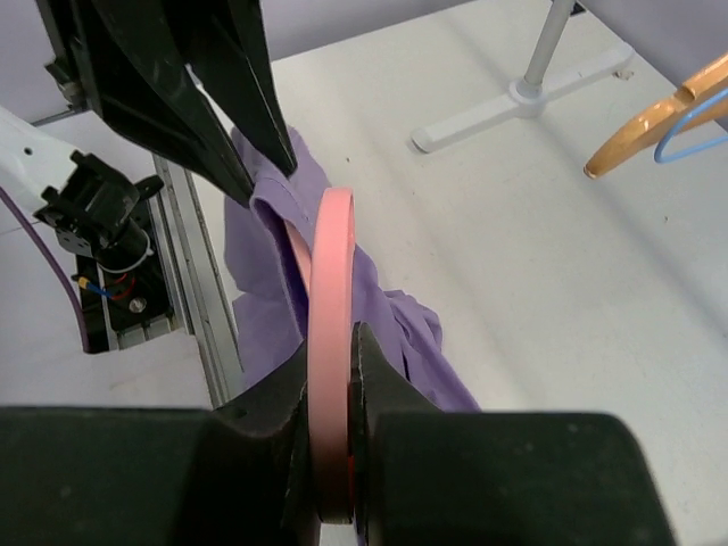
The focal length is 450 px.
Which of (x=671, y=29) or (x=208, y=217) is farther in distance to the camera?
(x=671, y=29)

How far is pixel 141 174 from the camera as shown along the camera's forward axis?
2.031 feet

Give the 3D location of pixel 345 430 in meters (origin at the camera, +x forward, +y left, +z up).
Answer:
(0.087, 0.004, -0.029)

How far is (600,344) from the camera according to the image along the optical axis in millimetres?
473

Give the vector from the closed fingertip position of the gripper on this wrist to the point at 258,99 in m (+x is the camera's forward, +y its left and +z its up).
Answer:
(0.057, 0.043, 0.100)

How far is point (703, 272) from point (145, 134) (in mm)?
578

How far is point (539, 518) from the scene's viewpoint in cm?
3.1

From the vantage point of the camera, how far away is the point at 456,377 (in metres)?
0.444

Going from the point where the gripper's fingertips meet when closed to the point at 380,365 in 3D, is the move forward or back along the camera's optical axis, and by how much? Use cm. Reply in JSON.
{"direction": "back", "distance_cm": 4.5}

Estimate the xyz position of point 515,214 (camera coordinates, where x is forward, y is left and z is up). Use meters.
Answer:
(0.557, -0.190, 0.082)

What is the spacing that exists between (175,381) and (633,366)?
1.585 ft

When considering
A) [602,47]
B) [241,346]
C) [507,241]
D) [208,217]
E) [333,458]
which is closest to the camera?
[333,458]

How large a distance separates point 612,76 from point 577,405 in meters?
0.510

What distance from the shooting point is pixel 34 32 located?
0.588m

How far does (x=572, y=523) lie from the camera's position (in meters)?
0.030

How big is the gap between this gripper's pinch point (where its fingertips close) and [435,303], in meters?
0.367

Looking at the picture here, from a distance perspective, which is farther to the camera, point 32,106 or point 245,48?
point 32,106

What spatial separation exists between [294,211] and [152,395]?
35.9cm

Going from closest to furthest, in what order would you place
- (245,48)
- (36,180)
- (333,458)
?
(333,458) → (245,48) → (36,180)

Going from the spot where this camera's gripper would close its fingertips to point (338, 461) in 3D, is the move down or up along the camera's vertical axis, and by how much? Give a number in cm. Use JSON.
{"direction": "down", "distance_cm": 1.9}

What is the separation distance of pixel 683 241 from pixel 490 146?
26.3cm

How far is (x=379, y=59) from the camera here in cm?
71.0

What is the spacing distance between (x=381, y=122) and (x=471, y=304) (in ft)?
1.007

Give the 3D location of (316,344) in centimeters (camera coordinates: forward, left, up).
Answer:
(8.8, 0.9, -1.3)

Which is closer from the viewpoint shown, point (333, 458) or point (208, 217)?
point (333, 458)

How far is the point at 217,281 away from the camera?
537mm

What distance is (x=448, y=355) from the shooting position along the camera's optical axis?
477 mm
